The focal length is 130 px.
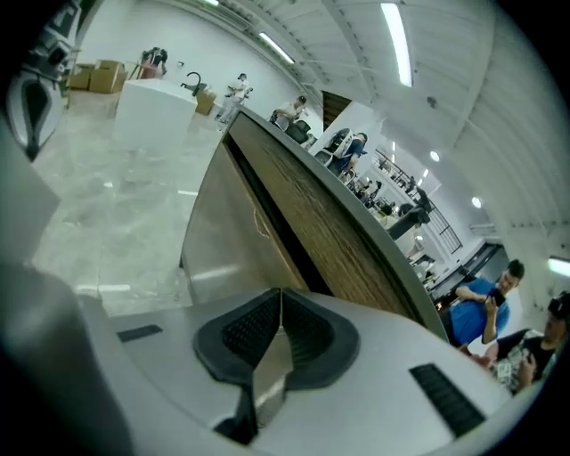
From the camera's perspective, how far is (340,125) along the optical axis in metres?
2.761

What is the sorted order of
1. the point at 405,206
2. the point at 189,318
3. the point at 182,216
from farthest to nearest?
the point at 405,206 > the point at 182,216 > the point at 189,318

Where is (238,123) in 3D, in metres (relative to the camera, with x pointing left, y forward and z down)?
(0.090, 0.227, -0.200)

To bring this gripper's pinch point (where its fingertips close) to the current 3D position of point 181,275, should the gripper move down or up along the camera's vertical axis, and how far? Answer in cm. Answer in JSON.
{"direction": "down", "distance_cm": 22.6}

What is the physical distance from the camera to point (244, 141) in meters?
0.215

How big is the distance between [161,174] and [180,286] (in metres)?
0.955

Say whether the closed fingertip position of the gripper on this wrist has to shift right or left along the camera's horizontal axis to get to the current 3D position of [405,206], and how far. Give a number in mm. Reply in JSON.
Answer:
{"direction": "right", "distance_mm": 1316}

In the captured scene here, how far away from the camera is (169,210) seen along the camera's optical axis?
0.761m

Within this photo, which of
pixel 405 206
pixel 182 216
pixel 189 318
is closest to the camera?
pixel 189 318

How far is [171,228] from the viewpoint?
70.3 centimetres

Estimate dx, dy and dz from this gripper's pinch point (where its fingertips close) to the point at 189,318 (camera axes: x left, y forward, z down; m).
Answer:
(0.041, -0.054, -0.004)

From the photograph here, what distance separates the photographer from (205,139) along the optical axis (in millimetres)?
1847

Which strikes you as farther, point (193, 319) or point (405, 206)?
point (405, 206)

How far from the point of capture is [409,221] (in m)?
0.333

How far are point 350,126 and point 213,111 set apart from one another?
3.715 m

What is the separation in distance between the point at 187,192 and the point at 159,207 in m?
0.292

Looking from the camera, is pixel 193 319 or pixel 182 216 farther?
pixel 182 216

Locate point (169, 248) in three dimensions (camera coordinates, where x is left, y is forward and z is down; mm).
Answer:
(642, 625, 148)

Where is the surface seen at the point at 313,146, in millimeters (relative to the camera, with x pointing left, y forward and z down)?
(-829, 3302, -2055)

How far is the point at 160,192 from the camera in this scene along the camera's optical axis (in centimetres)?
78.3

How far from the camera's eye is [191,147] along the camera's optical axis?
1429 mm

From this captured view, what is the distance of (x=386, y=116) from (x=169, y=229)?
13.324ft

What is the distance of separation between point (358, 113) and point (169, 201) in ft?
12.841

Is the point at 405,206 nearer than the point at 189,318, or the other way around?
the point at 189,318

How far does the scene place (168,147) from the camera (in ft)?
3.439

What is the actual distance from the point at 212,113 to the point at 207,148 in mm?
2584

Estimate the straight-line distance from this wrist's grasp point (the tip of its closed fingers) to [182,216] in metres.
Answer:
0.984
